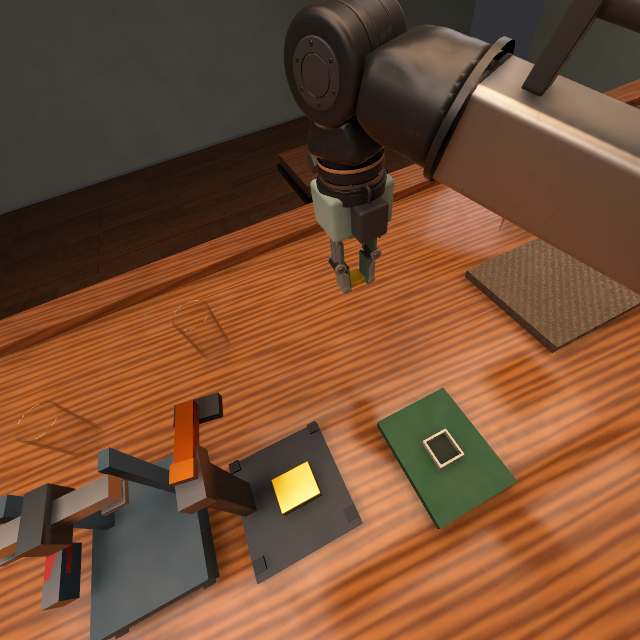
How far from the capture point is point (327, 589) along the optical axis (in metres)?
0.40

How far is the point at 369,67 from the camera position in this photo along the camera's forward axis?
0.19 metres

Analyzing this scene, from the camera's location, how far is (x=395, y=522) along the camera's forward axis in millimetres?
432

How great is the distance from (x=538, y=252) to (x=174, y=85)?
3.98 meters

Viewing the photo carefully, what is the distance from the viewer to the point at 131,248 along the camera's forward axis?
8.459 ft

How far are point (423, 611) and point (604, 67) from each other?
3.87 m

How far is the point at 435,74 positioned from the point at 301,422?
1.624 feet

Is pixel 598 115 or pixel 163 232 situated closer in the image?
pixel 598 115

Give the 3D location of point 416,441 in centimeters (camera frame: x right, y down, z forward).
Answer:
(15.1, 19.0, 47.2)

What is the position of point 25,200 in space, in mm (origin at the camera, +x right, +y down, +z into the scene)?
(-3262, -1324, 3342)

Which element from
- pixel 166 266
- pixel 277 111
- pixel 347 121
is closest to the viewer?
pixel 347 121

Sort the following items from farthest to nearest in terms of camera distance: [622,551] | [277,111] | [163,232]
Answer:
[277,111]
[163,232]
[622,551]

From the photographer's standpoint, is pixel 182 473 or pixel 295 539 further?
pixel 295 539

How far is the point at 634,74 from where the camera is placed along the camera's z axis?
231.7cm

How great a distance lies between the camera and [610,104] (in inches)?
6.64

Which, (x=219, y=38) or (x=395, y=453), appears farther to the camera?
(x=219, y=38)

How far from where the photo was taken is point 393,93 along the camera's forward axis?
189 millimetres

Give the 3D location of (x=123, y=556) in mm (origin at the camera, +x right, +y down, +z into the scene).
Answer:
(-271, 327, 417)

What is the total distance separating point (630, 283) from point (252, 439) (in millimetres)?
517

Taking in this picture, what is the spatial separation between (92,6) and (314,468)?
13.563ft

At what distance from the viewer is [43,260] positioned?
8.656 ft

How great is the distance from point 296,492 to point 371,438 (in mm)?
147

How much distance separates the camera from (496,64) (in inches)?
6.91
